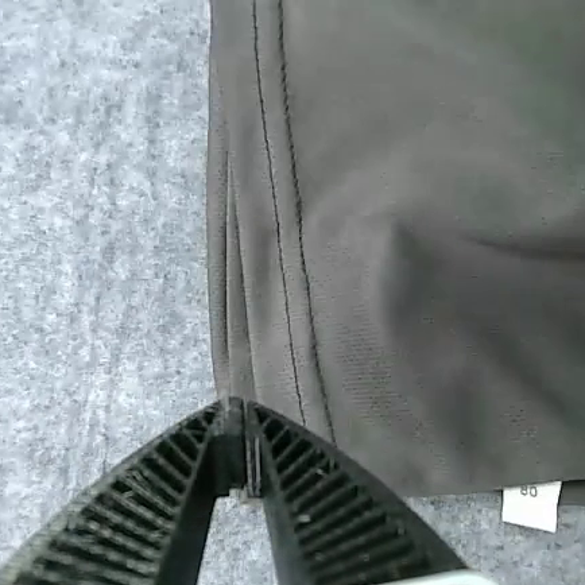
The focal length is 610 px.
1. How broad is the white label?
My estimate is 1.5 centimeters.
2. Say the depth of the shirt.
About 15.4 centimeters.
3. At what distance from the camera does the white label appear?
Roughly 17.1 centimeters.
